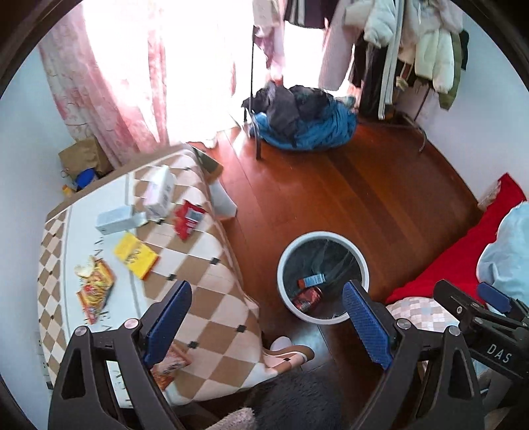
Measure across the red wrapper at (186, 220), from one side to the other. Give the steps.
Physical size ≈ 4.7 cm
Opposite edges: (175, 211), (196, 227)
Size in the image = √((196 − 175)² + (227 − 211)²) = 26 px
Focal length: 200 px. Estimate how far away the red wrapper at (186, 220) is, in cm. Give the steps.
Distance = focal length × physical size / size in the image = 200 × 4.7 / 26 = 36.2 cm
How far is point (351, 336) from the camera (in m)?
0.647
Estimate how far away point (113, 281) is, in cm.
30.0
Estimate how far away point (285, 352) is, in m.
0.365
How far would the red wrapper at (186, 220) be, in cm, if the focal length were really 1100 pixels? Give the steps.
Distance = focal length × physical size / size in the image = 1100 × 4.7 / 26 = 198.8 cm
